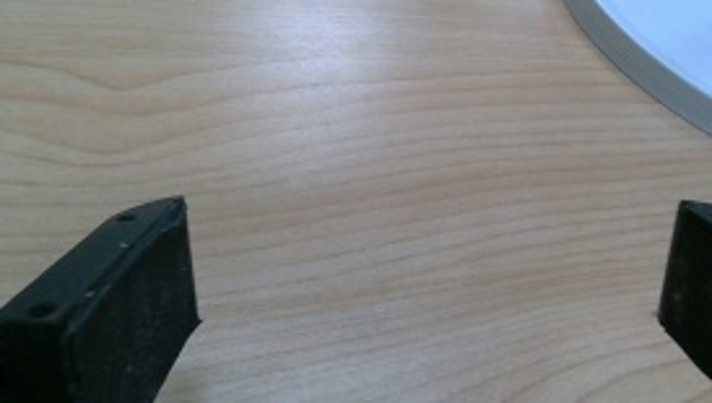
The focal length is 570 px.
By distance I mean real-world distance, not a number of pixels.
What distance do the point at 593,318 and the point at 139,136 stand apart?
0.128 meters

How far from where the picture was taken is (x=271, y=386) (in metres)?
0.116

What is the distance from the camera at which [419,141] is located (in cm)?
17.1

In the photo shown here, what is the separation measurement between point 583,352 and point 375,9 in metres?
0.142

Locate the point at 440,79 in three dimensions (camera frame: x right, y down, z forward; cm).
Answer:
(2.9, -4.1, 19.3)

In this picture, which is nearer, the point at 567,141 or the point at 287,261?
the point at 287,261

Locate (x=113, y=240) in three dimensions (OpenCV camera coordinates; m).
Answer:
(-0.034, 0.006, 0.080)

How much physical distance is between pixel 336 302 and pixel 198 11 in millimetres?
116

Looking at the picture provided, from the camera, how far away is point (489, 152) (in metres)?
0.175

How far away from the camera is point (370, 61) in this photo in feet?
0.629

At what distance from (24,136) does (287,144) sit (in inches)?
2.61

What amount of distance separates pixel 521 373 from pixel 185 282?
0.080m

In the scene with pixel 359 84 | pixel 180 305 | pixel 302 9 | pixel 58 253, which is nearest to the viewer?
pixel 180 305

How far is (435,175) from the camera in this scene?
164 mm

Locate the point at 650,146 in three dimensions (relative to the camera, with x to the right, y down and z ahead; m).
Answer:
(0.102, -0.019, 0.193)

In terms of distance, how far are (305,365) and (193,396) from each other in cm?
2.3

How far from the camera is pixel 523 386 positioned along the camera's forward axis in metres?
0.127

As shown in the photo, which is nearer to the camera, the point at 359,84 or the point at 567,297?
the point at 567,297

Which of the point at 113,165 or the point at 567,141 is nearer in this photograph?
the point at 113,165

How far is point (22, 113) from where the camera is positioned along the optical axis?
15.0 centimetres

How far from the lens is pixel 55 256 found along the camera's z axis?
12.6 centimetres

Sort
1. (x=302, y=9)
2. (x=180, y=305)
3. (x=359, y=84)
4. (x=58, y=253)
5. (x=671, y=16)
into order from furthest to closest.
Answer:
1. (x=671, y=16)
2. (x=302, y=9)
3. (x=359, y=84)
4. (x=58, y=253)
5. (x=180, y=305)

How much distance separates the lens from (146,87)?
0.164m
